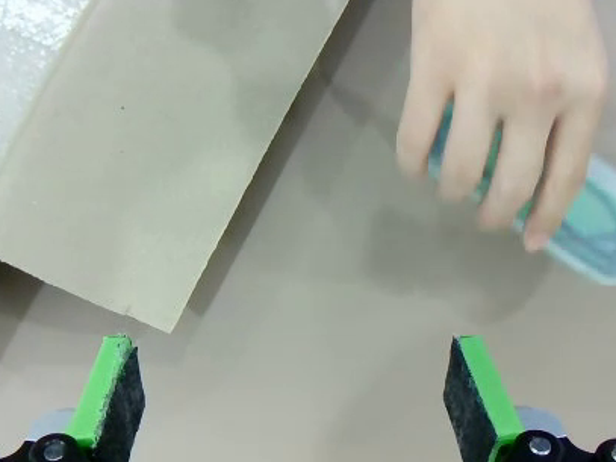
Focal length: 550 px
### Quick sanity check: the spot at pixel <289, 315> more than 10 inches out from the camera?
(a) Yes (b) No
a

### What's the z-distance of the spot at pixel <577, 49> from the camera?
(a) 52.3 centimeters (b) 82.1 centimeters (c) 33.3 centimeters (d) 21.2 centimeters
d

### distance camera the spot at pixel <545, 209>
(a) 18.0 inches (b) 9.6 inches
b

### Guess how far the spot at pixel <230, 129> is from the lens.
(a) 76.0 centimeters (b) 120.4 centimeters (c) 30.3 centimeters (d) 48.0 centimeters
c

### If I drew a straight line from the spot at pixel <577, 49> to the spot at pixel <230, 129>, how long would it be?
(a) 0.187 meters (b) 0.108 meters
a

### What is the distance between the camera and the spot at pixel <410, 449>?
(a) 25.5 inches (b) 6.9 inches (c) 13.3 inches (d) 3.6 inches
c

